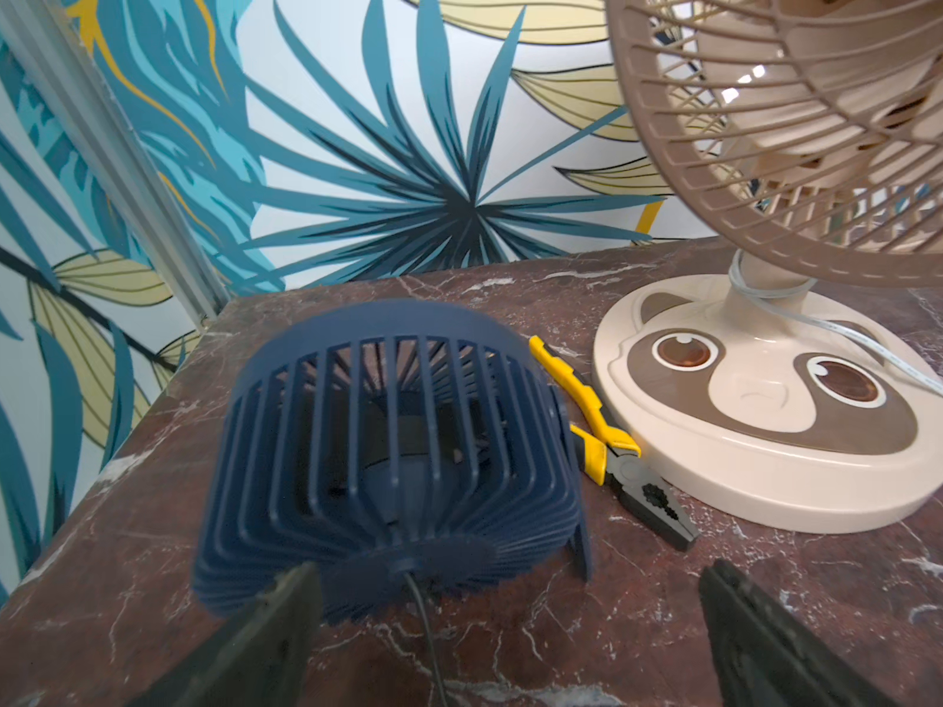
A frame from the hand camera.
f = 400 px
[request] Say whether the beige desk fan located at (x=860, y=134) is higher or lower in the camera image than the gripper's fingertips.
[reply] Higher
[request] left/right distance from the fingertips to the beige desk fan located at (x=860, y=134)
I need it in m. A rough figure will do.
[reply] 0.12 m right
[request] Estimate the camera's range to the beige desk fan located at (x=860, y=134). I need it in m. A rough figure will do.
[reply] Approx. 0.14 m
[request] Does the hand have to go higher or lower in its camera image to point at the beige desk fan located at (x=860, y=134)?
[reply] Up
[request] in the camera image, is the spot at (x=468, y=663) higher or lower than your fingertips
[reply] Lower
